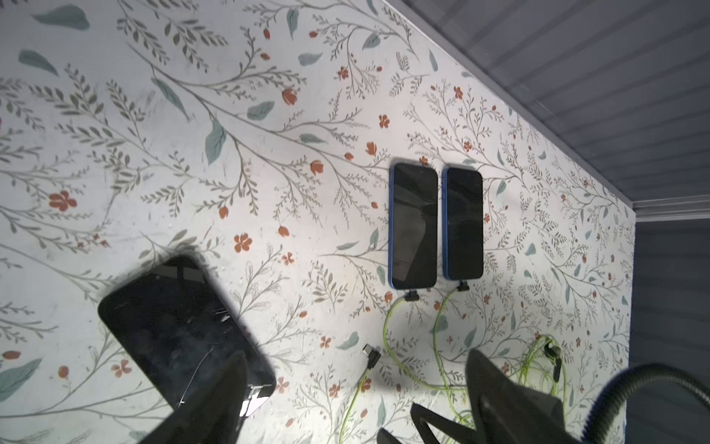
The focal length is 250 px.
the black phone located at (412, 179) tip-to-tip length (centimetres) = 14.4
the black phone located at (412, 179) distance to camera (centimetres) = 31.3
